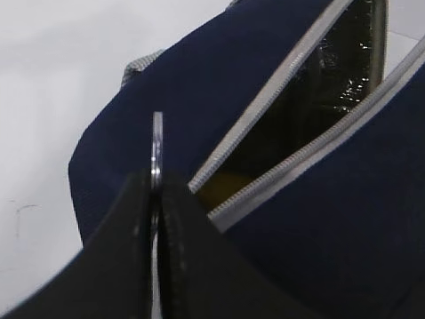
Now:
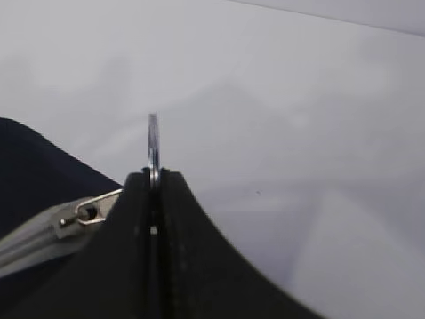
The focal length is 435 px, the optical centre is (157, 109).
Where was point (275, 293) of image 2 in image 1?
on the gripper
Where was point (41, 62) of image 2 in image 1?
[109, 22]
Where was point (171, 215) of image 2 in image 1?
on the gripper
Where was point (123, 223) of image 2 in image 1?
on the gripper
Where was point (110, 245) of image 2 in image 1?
on the gripper
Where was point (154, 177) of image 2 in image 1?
on the gripper
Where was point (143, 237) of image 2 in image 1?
on the gripper
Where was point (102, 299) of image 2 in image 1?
on the gripper
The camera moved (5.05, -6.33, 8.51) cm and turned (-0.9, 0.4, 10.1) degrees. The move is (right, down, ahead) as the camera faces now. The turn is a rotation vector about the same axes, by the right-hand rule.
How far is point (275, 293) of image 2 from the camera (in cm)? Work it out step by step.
Same point in image 1: it moves with the camera, so can't triangulate
Depth ≈ 6.6 cm
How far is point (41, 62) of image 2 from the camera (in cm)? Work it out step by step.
Same point in image 1: (109, 22)
Lens distortion: small
Corrected for the turn = (109, 22) rotated by (0.9, -0.4, -10.1) degrees = (91, 25)
Shift in x = 91 − 41 = 50 px
Pixels from centre = 91 − 157 = -66 px
Depth = (focal length × move right − pixels from centre × move ahead) ÷ shift = (435 × 5.05 − (-66) × 8.51) ÷ 50 = (2196.75 − (-561.66)) ÷ 50 = 2758.41 ÷ 50 = 55.2 cm
